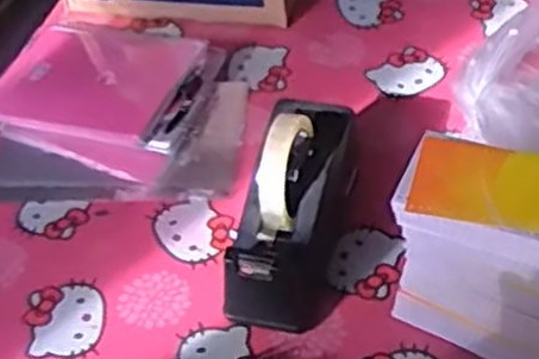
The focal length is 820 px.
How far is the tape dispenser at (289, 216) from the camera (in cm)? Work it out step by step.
Opposite edges: (308, 102), (271, 330)
Physical span ~ 20.4 cm
Span in the image = sqrt((308 - 271)**2 + (330 - 102)**2) = 231 px
Distance = focal length * physical span / span in the image = 820 * 20.4 / 231 = 72.4 cm
